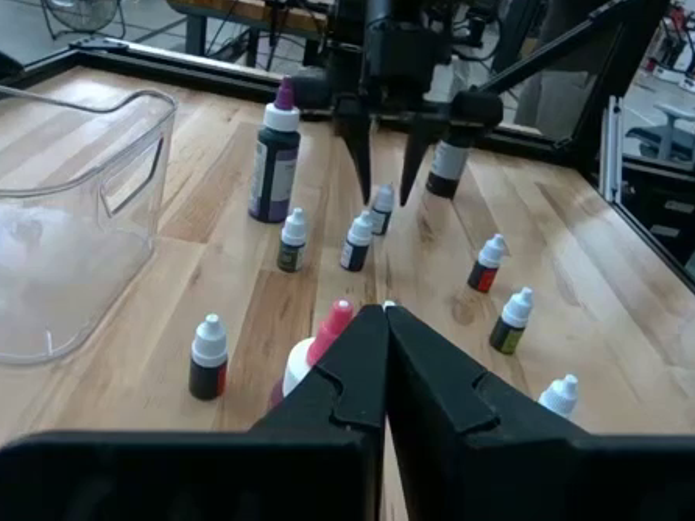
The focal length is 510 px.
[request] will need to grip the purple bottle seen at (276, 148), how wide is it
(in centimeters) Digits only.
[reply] 3.2
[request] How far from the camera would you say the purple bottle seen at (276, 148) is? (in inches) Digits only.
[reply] 15.7
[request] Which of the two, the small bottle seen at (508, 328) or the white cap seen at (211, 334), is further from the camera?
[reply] small bottle
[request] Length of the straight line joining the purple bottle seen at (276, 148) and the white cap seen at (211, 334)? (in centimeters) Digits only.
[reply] 19.3
